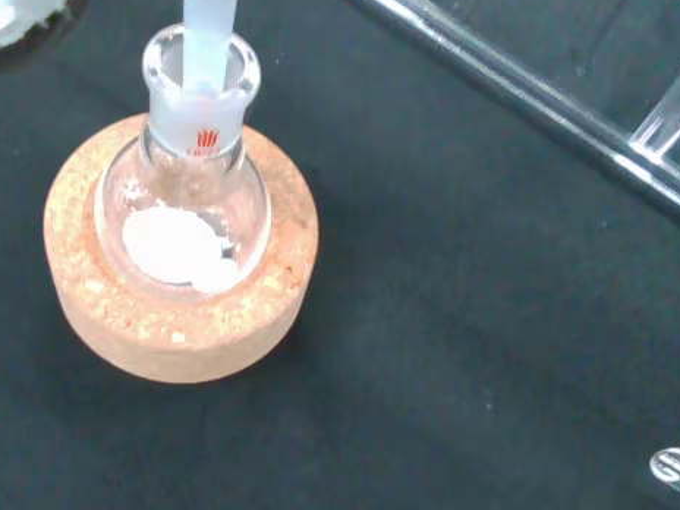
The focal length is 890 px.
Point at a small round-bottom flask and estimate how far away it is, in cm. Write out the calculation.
Location: (180, 197)
Edges: (120, 151), (261, 180)
Size in pixels = sqrt((261 - 120)^2 + (180 - 151)^2) = 144 px
Physical size: about 3.9 cm
Distance = focal length * physical size / size in pixels = 890 * 3.9 / 144 = 24.1 cm
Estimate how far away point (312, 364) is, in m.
0.277
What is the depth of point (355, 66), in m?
0.327
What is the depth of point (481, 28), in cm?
34.2
